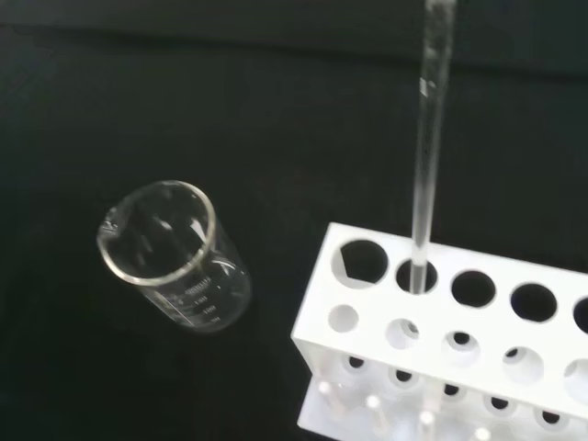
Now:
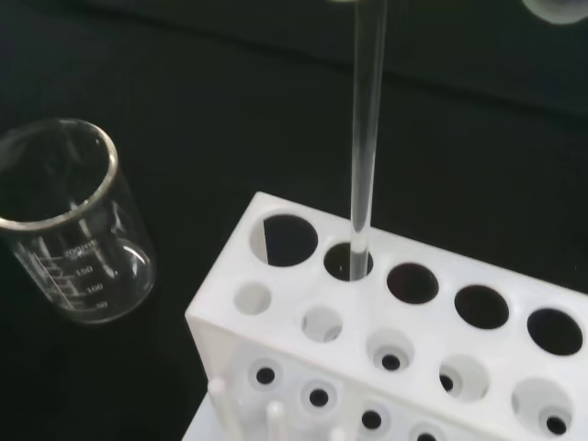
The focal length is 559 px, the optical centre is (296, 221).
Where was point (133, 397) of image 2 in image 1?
[254, 390]
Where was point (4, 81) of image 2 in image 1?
[85, 122]
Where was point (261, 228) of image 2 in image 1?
[339, 254]
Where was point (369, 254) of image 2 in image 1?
[431, 266]
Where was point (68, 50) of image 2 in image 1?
[132, 82]
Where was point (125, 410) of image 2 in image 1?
[249, 401]
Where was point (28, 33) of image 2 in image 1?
[94, 70]
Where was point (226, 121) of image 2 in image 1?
[284, 131]
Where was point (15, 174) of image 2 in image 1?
[131, 230]
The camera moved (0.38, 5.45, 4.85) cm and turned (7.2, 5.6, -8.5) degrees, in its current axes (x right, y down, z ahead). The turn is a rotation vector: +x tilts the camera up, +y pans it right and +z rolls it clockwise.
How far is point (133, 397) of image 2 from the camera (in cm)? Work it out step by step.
Same point in image 1: (254, 390)
Lens distortion: small
With the camera's turn undone = (254, 390) rotated by (-7.2, -5.6, 8.5) degrees = (164, 460)
Parallax in y = 460 - 397 = 63 px
Pixels from centre = 460 - 221 = 239 px
Depth = (focal length * move down - pixels from centre * move ahead) / parallax = (559 * 5.45 - 239 * 4.85) / 63 = (3046.55 - 1159.15) / 63 = 1887.4 / 63 = 30.0 cm
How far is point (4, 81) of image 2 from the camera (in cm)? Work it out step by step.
Same point in image 1: (85, 122)
Lens distortion: small
With the camera's turn undone = (85, 122) rotated by (-7.2, -5.6, 8.5) degrees = (37, 156)
Parallax in y = 156 - 81 = 75 px
Pixels from centre = 156 - 221 = -65 px
Depth = (focal length * move down - pixels from centre * move ahead) / parallax = (559 * 5.45 - (-65) * 4.85) / 75 = (3046.55 - (-315.25)) / 75 = 3361.8 / 75 = 44.8 cm
